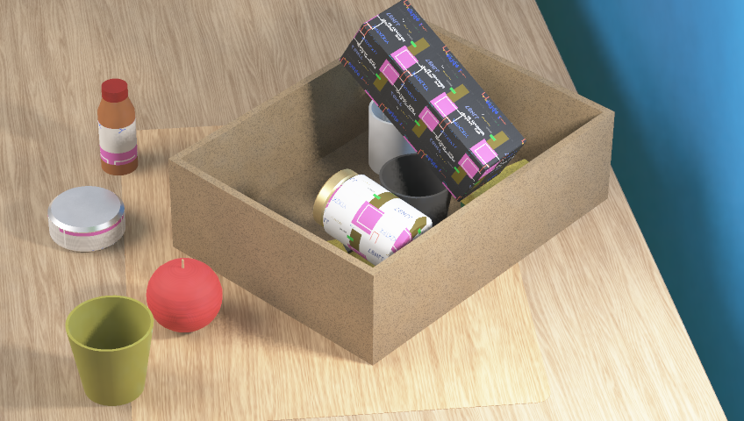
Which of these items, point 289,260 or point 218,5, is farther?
point 218,5

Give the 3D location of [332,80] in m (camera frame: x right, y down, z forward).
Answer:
(-0.045, -0.149, 2.779)

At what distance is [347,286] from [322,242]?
53 millimetres

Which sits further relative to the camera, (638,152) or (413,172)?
(638,152)

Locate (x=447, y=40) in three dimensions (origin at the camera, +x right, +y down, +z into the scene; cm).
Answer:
(8.7, -19.8, 282.8)

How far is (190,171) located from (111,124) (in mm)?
193

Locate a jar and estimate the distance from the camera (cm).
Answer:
(367,216), 255.5 cm

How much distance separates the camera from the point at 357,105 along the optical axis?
2838 mm

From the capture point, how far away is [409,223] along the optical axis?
254.1 centimetres

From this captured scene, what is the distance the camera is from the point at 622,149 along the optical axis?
122.02 inches

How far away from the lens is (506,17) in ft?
10.109

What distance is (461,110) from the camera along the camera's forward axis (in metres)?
2.603

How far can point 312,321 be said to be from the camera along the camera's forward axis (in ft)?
8.448

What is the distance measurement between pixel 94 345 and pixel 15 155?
0.406 m

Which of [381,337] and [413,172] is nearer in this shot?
[381,337]

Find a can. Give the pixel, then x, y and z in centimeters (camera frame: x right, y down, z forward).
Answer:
(86, 218), at (-31.5, 0.9, 267.8)

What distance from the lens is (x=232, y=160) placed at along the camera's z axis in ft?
8.853

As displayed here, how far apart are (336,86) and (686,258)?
464 millimetres

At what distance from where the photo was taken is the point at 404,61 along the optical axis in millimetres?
2606
